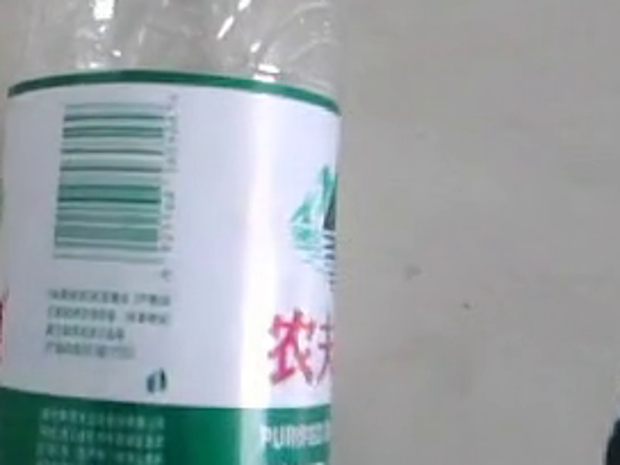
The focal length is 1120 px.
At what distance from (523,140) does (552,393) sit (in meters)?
0.05

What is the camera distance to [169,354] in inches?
7.02

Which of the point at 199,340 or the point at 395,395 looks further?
the point at 395,395

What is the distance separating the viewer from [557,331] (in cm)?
24.7

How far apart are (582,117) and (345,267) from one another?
6.0cm

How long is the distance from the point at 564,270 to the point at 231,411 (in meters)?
0.10

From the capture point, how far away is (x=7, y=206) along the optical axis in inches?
7.55

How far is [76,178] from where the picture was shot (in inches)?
7.17

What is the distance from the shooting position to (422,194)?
248mm

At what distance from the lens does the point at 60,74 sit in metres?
0.19

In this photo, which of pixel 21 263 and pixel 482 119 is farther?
pixel 482 119

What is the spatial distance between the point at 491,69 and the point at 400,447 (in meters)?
0.08

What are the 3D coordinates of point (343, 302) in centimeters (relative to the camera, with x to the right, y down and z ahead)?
(0.7, 1.5, 24.5)

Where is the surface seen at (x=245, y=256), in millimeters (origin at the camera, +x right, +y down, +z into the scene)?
(-11, 4, 184)

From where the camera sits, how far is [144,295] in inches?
7.04

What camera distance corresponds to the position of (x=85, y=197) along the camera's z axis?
0.18 m

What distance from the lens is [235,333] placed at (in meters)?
0.18

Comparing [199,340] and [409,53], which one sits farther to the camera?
[409,53]

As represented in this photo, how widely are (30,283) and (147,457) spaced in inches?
1.34

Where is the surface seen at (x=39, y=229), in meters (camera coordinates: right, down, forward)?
(-0.045, 0.000, 0.184)

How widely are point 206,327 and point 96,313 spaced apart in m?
0.02
